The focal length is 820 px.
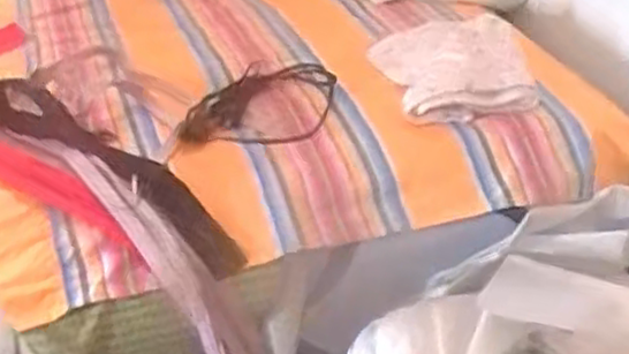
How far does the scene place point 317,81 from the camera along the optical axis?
2.645 ft

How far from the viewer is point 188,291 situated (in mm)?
641

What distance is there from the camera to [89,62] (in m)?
0.86

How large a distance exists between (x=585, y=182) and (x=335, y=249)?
23.1 centimetres

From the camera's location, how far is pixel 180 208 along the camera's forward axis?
2.257 ft

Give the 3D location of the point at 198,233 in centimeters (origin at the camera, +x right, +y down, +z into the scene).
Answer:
(-9.6, 4.7, 67.2)

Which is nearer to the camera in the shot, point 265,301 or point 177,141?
point 265,301

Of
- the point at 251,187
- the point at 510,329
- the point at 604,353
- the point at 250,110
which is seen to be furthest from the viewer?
the point at 250,110

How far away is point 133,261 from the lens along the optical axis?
65.0cm

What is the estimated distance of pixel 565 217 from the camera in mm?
718

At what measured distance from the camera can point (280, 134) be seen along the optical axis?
2.425 feet

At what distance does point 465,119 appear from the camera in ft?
2.44

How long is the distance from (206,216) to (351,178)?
0.13 metres

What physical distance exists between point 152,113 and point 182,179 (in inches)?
4.33

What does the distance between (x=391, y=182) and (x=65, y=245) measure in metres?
0.28

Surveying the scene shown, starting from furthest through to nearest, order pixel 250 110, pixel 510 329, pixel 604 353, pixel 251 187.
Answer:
pixel 250 110, pixel 251 187, pixel 510 329, pixel 604 353

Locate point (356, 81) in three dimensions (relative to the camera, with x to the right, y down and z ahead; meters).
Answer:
(0.042, -0.095, 0.832)

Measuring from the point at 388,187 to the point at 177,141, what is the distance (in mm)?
192

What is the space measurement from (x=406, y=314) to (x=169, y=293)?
0.20 meters

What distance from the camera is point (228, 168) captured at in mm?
700

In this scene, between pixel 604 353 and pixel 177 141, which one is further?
pixel 177 141

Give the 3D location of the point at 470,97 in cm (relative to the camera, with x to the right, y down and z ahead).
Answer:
(13.7, -7.0, 74.0)
